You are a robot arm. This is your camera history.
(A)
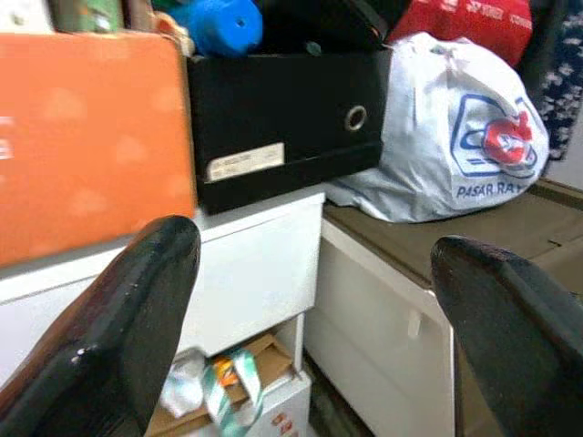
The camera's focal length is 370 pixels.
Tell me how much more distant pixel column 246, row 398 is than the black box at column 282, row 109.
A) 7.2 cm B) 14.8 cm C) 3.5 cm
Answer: B)
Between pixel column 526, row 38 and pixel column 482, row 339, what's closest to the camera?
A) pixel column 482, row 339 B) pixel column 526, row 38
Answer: A)
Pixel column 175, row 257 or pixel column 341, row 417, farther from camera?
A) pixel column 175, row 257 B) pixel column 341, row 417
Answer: B)
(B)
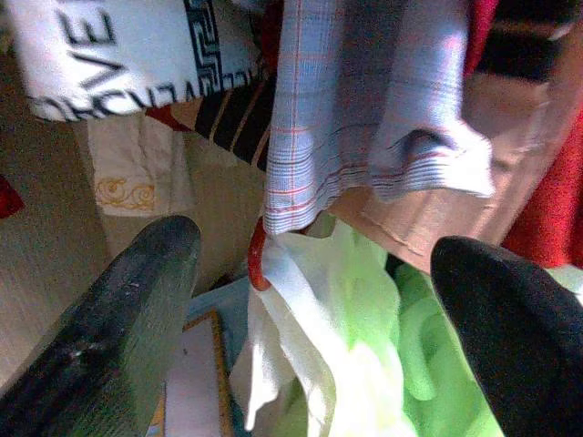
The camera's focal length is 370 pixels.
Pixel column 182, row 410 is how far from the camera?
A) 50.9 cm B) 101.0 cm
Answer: A)
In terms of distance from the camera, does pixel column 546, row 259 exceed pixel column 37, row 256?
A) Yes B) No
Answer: B)
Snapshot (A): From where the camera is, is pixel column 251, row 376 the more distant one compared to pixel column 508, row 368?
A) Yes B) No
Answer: A)
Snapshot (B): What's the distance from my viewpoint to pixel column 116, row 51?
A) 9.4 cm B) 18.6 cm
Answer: A)
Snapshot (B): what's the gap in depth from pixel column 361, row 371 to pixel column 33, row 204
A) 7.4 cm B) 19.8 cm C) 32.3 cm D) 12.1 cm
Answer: B)
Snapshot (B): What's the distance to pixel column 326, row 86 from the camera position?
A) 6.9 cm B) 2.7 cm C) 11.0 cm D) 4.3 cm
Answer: C)
